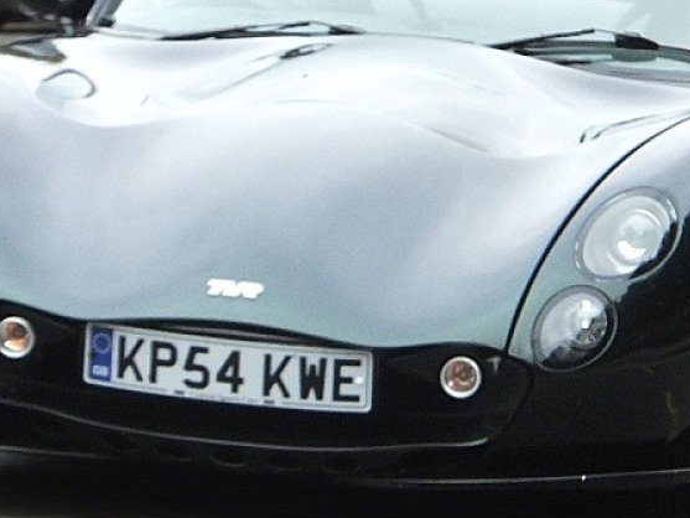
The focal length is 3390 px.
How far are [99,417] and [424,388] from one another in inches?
22.1

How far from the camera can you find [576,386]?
5.72 meters

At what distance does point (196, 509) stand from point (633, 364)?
0.93 metres

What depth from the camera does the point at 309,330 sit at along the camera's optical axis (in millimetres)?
5678

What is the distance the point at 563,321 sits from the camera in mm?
5716

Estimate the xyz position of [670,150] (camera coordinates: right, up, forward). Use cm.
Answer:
(58, 19, 601)

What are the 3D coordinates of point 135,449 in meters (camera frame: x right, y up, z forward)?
(-0.36, -0.32, 5.80)

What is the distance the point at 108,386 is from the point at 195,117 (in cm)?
62

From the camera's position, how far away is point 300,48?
6621 millimetres

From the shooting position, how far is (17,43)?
22.4ft

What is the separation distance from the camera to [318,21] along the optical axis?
22.6ft

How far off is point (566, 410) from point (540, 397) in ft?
0.17

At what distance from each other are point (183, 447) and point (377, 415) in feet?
1.10

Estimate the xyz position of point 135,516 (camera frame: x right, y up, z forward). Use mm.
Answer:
(-377, -462, 6124)

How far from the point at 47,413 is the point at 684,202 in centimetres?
116

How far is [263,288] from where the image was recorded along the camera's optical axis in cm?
572

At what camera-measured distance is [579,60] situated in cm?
669

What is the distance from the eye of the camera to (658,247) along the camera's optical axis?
228 inches
